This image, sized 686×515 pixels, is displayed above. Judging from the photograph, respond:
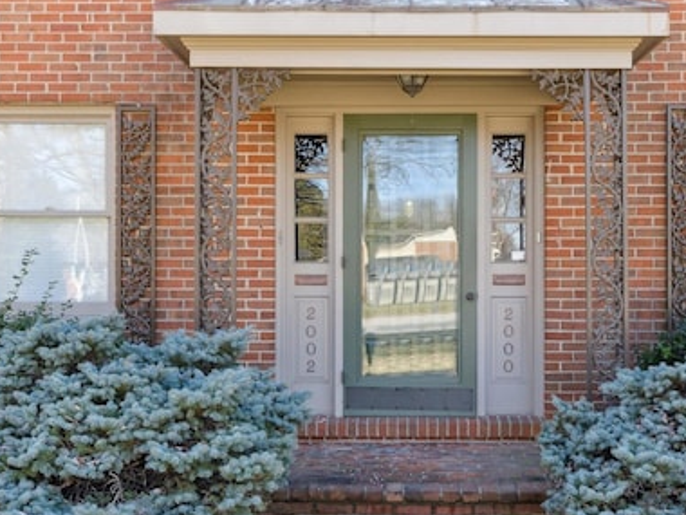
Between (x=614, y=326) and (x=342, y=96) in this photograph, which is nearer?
(x=614, y=326)

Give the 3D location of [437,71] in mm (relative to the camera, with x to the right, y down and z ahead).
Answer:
(580, -1131, 4766)

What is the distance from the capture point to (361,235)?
5.97m

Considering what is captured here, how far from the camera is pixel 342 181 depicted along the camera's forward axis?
5.96 metres

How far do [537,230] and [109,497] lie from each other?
355 centimetres

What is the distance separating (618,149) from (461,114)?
1.48 meters

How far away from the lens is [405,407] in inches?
233

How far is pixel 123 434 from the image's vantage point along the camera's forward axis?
3.51m

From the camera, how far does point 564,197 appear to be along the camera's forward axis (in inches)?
220

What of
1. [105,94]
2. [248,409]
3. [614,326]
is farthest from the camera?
[105,94]

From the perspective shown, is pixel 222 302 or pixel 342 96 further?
pixel 342 96

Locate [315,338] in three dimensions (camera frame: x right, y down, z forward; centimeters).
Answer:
(-21, 62, 601)

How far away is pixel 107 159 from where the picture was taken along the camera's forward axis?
233 inches

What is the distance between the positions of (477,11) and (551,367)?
2558mm

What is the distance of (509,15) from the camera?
14.7 ft

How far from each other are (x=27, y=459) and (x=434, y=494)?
7.16ft

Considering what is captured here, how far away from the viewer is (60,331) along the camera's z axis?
13.3 feet

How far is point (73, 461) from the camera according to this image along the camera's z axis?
347 cm

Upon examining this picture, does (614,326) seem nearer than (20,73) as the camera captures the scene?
Yes

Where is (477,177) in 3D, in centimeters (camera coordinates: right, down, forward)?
(102, -60, 586)

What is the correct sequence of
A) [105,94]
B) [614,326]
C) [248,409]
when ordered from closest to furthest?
[248,409] < [614,326] < [105,94]

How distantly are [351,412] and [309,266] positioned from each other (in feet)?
3.80

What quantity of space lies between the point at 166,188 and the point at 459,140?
2180 millimetres
